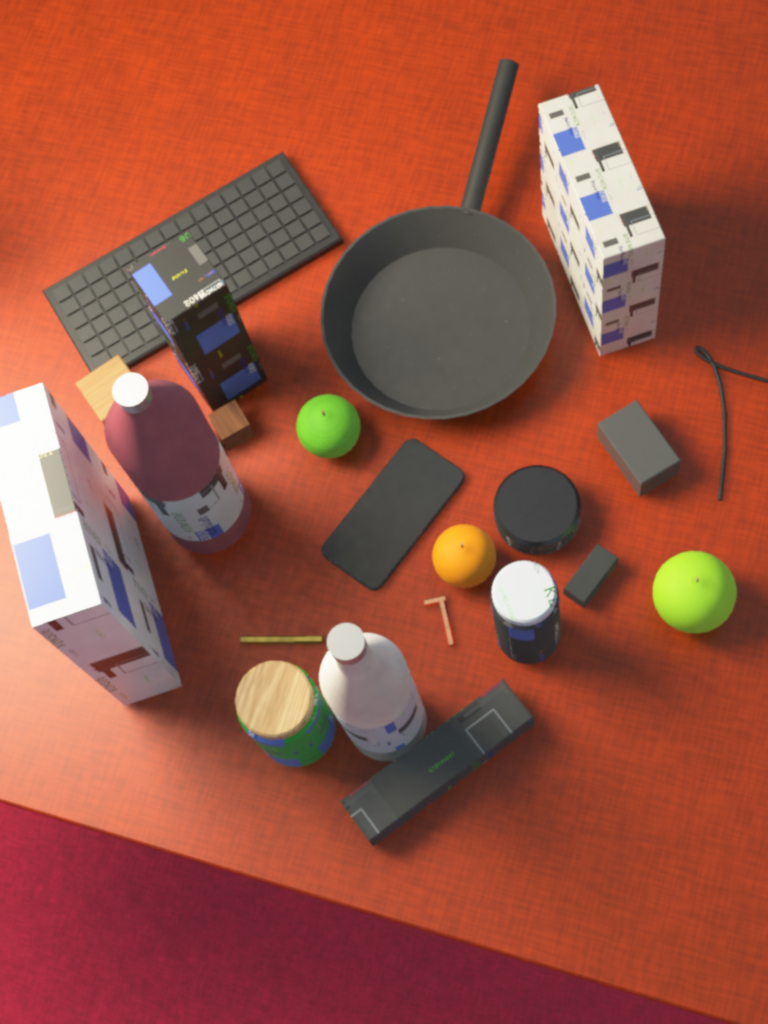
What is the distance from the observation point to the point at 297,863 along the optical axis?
60.18 inches

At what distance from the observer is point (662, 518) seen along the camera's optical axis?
160.1 cm

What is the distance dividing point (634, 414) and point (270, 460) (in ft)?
1.216

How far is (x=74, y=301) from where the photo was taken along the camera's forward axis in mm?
1735

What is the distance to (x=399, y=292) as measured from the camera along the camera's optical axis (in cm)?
171.0

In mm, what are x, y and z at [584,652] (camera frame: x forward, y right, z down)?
(1565, 192, 135)

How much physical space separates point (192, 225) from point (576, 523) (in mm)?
535

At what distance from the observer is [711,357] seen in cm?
164.7

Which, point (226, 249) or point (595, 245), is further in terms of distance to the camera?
point (226, 249)

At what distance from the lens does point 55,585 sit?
4.381 ft

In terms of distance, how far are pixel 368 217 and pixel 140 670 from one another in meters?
0.560

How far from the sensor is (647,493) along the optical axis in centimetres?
161.1

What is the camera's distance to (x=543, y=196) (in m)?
1.680

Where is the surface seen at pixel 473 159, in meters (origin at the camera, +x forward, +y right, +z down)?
(1.701, 0.093, -0.368)

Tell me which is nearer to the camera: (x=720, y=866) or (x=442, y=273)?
(x=720, y=866)

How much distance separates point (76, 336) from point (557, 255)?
514mm

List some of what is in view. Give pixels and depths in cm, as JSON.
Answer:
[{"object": "box", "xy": [199, 321], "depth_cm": 152.0}, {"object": "block", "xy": [590, 576], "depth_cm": 156.6}]

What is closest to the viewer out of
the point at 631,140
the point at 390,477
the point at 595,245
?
the point at 595,245
